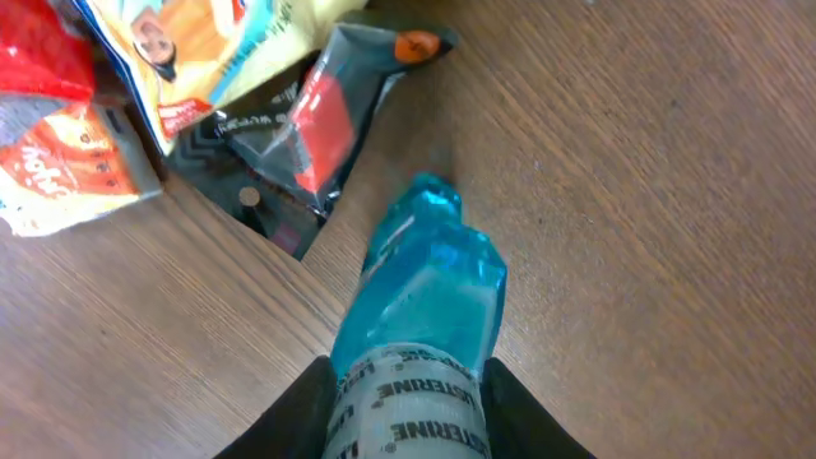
Q1. Turn the image upside down: which of the white printed label located at 411,411 or the bottle located at 427,287 would now appear lower?
A1. the bottle

Q2. In a depth map coloured red for near and blue for far, would the dark snack pack located at 319,128 be redder than the bottle located at 427,287?
A2. no

Q3. Making a collage where they overlap and the real depth order is kept, which of the white printed label located at 411,411 or the dark snack pack located at 319,128 goes behind?
A3. the dark snack pack

Q4. Suppose the gripper picks items starting from the bottom of the frame and working up. Which of the bottle located at 427,287 or the dark snack pack located at 319,128 does it pick second?
A4. the dark snack pack

